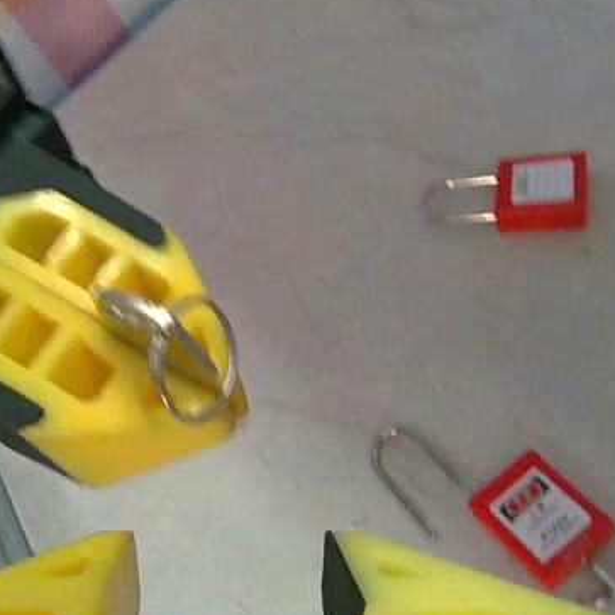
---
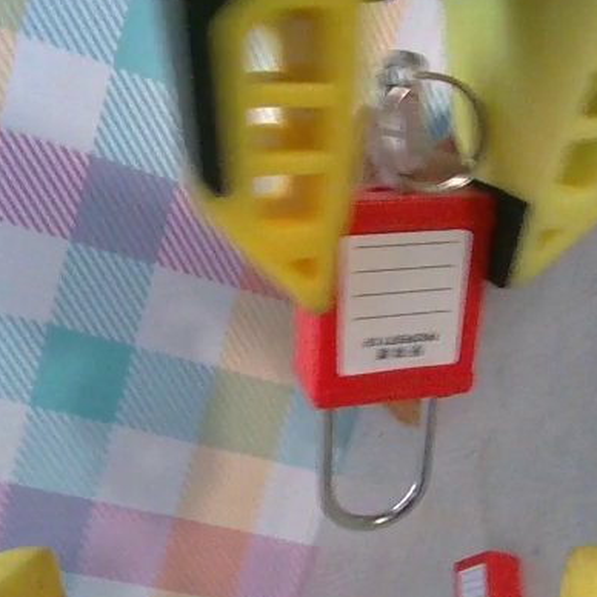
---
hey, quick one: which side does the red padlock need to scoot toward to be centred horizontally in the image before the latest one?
left
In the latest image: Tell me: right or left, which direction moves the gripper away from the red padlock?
left
